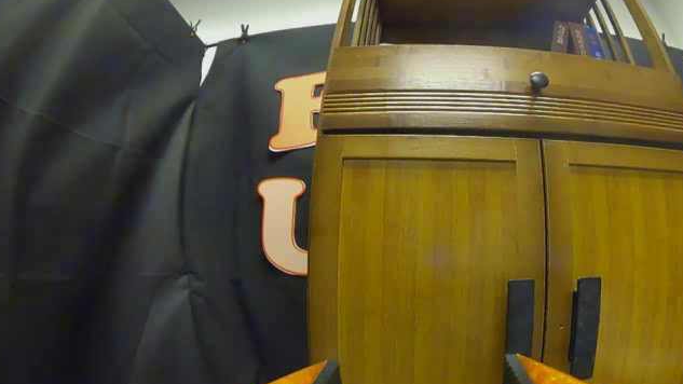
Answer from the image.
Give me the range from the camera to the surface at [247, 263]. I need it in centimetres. 106.2 centimetres.
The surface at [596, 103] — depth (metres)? 0.368 metres.
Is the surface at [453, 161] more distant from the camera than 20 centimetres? Yes.
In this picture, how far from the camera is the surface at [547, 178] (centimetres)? 36.4 centimetres.
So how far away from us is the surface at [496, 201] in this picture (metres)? 0.374 metres.
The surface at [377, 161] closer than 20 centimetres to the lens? No.
